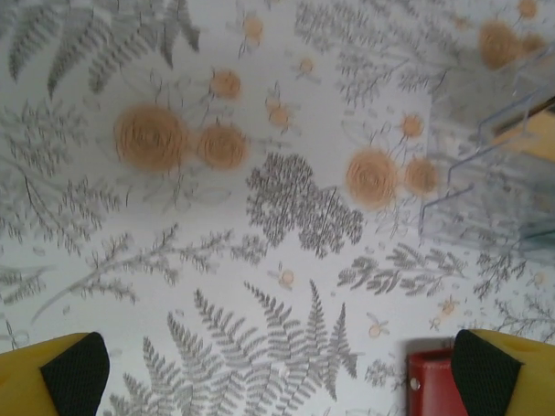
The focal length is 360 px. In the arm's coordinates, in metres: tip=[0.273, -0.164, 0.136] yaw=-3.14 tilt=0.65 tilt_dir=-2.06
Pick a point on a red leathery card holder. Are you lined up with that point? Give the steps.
Red leathery card holder: pixel (438, 413)
Spot straight below the gripper: (208, 298)
Gap right in the image ≈ 0.149 m
Gap up in the image ≈ -0.080 m
Image right, in the arm's axes = (cos(yaw), sin(yaw)) = (cos(-3.14), sin(-3.14)) = (-1.000, -0.002)
Image up, in the arm's axes = (-sin(yaw), cos(yaw)) = (0.002, -1.000)
Move = gap right × image right + gap up × image up = 0.149 × (-1.000, -0.002) + (-0.080) × (0.002, -1.000) = (-0.149, 0.080) m
Target = tip + move = (0.273, -0.164) + (-0.149, 0.080) = (0.124, -0.084) m
Length of the move = √((-0.149)² + 0.080²) = 0.169 m
Lined up (within 0.02 m)? 0.169 ≥ 0.02, so no
